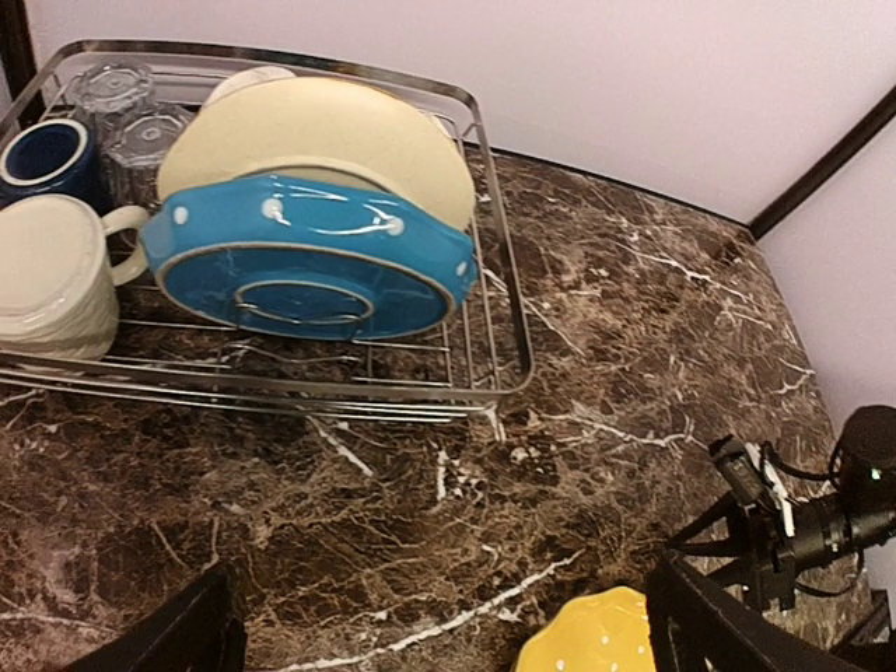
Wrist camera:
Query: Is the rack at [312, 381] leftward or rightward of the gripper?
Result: Left
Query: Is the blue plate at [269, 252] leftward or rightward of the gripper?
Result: Left
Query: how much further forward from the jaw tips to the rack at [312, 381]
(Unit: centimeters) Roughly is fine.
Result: Approx. 25 centimeters
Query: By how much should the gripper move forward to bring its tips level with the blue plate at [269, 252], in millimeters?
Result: Approx. 138 millimeters
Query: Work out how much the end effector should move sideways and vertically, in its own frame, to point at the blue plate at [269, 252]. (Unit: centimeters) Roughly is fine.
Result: 8 centimeters left and 4 centimeters up
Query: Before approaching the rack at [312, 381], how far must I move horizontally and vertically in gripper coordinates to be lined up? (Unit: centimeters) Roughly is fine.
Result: 10 centimeters left and 9 centimeters down
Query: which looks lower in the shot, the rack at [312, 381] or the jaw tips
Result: The jaw tips
